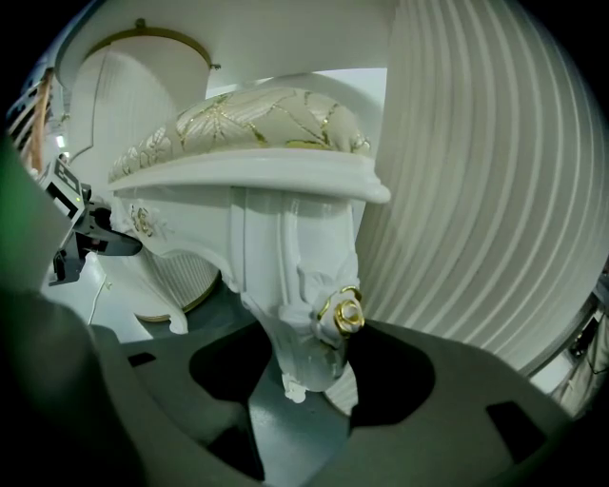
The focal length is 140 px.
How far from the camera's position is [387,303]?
0.283m

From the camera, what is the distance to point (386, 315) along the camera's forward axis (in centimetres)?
29.2

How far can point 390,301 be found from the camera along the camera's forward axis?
279 millimetres

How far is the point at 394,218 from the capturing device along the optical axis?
244 mm

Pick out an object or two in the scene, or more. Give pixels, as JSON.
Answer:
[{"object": "stool", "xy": [248, 128]}]
